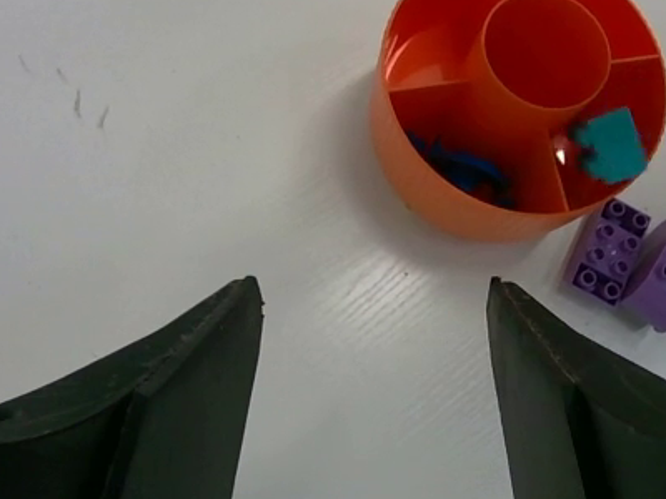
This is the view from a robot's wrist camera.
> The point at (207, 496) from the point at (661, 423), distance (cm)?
8 centimetres
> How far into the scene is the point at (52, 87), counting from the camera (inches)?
15 inches
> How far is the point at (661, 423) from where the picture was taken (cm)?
7 centimetres
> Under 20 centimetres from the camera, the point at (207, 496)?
yes
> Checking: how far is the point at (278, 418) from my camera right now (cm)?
36 centimetres
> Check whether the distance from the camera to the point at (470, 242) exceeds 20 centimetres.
yes
